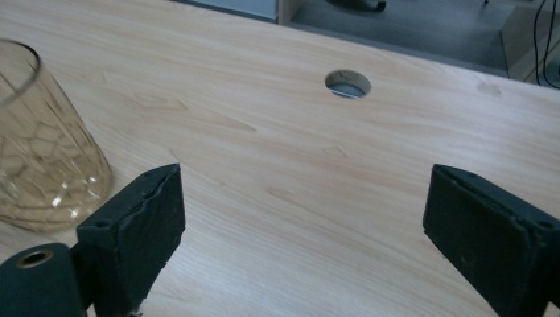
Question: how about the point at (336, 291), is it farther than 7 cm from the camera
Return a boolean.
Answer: true

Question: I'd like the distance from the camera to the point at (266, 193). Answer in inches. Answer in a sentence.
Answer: The z-distance from the camera to the point at (266, 193) is 8.7 in.

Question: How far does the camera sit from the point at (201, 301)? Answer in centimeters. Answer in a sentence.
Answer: The depth of the point at (201, 301) is 17.2 cm.

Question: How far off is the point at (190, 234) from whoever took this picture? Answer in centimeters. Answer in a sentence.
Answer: From the lens, the point at (190, 234) is about 19.8 cm away.

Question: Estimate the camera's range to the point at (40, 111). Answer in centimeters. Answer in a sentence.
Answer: Seen from the camera, the point at (40, 111) lies at a depth of 14.4 cm.

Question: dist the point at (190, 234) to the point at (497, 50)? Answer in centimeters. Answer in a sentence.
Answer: The point at (190, 234) and the point at (497, 50) sit about 186.1 cm from each other.

